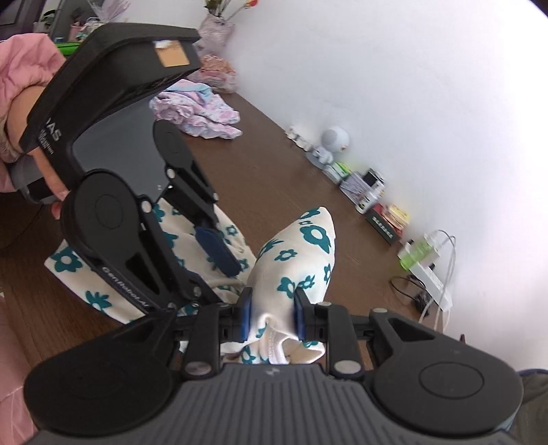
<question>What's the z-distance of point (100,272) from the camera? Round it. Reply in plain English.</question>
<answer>Looking through the camera, point (100,272) is about 0.10 m away.</answer>
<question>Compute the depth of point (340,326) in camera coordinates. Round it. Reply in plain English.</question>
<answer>The distance between the camera and point (340,326) comes out to 0.08 m.</answer>
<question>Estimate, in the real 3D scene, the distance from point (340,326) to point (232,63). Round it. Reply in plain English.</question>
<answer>The Euclidean distance from point (340,326) to point (232,63) measures 1.04 m.</answer>
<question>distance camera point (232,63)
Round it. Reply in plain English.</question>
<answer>The camera is separated from point (232,63) by 0.83 m.</answer>
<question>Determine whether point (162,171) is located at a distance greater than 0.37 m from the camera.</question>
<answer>no</answer>
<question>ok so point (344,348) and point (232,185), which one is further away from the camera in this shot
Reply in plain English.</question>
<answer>Measured from the camera, the farther of point (344,348) and point (232,185) is point (232,185).</answer>
